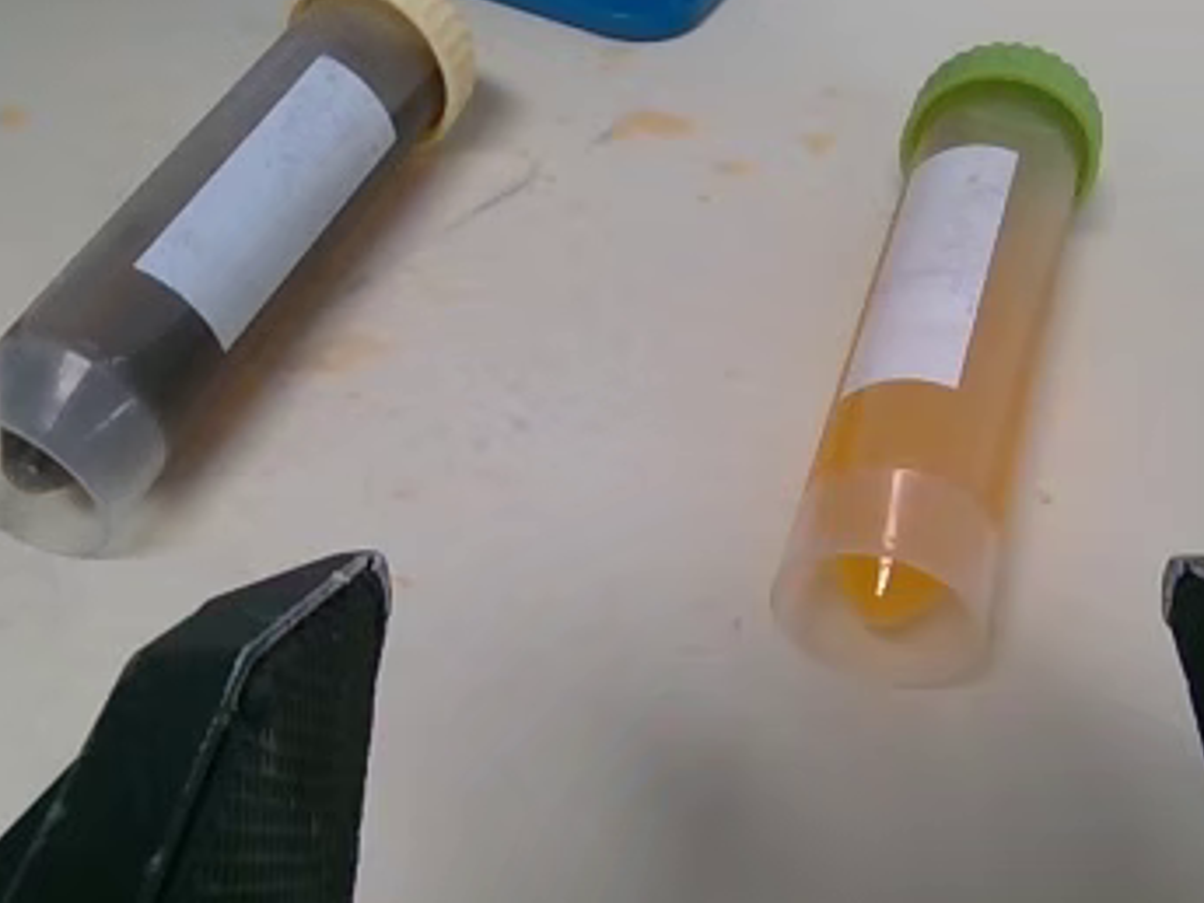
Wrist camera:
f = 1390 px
Q: Once the picture is rotated 180 degrees, which would have the larger top-origin y pixel value, the green cap at <1037, 75> or the yellow tube?
a: the green cap
b: the yellow tube
A: a
Q: If you index the photo as a matrix with rows counted from the top, does the yellow tube sit in an earlier row than the green cap at <1037, 75>?
a: yes
b: no
A: b
Q: Suppose two grippers wait at opposite side edges of the image. Which one, left or right, has the shorter reach to the yellow tube?
a: right
b: left
A: a
